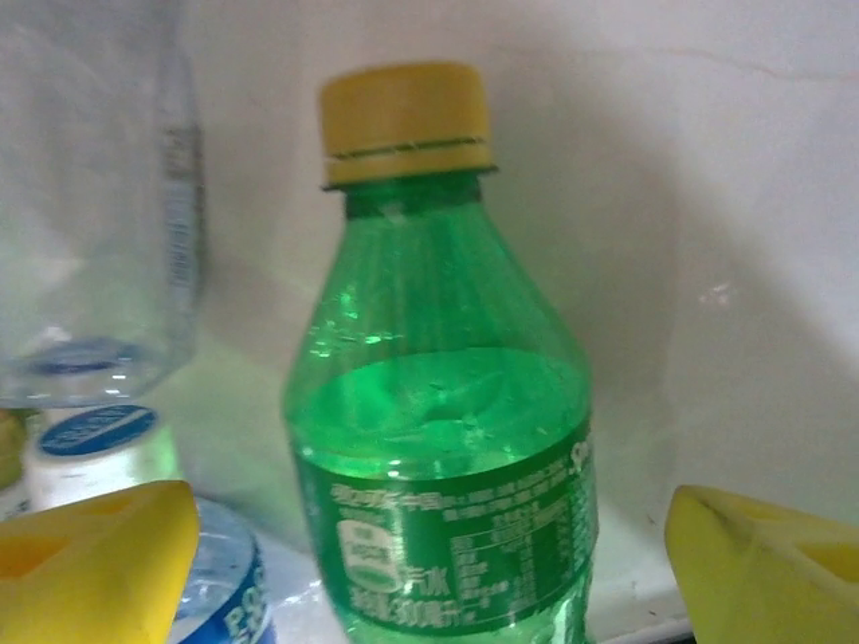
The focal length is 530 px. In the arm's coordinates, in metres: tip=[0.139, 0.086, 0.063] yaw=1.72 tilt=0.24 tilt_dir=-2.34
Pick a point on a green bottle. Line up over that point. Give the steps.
Green bottle: at (436, 401)
Spot straight below the gripper: (434, 510)
Gap right in the picture ≈ 0.000 m
Gap up in the picture ≈ 0.023 m
Picture right, in the arm's axes = (cos(yaw), sin(yaw)) = (cos(1.72), sin(1.72)) = (-0.149, 0.989)
Picture up, in the arm's axes = (-sin(yaw), cos(yaw)) = (-0.989, -0.149)
Move = gap right * picture right + gap up * picture up = 0.000 * (-0.149, 0.989) + 0.023 * (-0.989, -0.149) = (-0.023, -0.003) m
New position = tip + move = (0.139, 0.086) + (-0.023, -0.003) = (0.116, 0.083) m
Distance to move = sqrt((-0.023)^2 + (-0.003)^2) = 0.023 m
Lined up already (within 0.02 m)? 0.023 >= 0.02, so no
